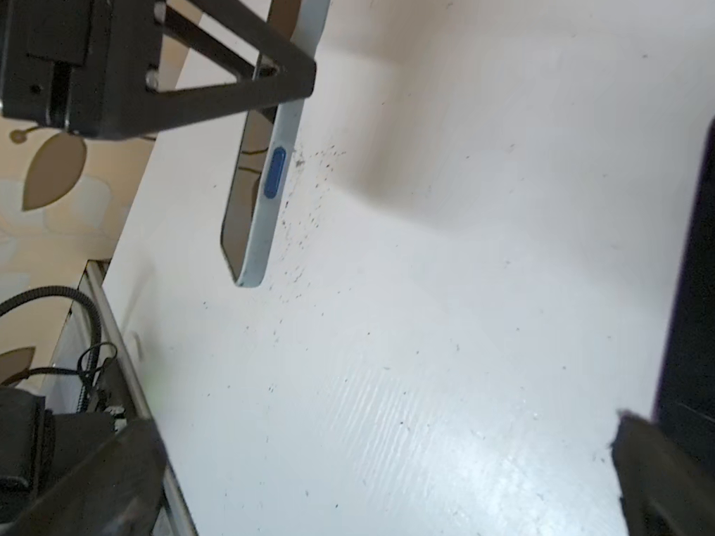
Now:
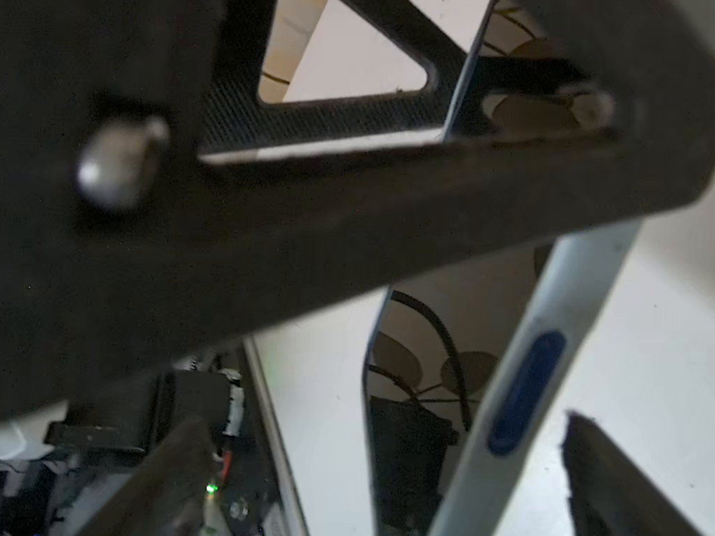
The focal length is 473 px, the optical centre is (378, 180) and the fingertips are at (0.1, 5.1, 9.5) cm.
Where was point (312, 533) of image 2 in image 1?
[194, 518]
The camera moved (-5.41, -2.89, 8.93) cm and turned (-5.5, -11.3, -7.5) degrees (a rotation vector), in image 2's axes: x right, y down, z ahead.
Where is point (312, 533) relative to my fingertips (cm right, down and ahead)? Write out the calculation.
Match in image 1: (194, 518)
Lens distortion: small
Corrected for the turn = (194, 518) rotated by (5.5, 11.3, 7.5) degrees = (268, 419)
Parallax in y = 419 − 533 = -114 px
Pixels from centre = 419 − 180 = 239 px
Depth = (focal length × move down − pixels from centre × move ahead) / parallax = (473 × (-2.89) − 239 × 8.93) / (-114) = (-1366.97 − 2134.27) / (-114) = -3501.24 / (-114) = 30.7 cm
Right of the camera ≈ -4.4 cm
Down from the camera ≈ 21.4 cm
Offset = (right, down, depth) − fingertips = (-4.4, 21.4, 30.7) − (0.1, 5.1, 9.5) = (-4.5, 16.3, 21.2) cm
Is that point where the fingertips would close? no
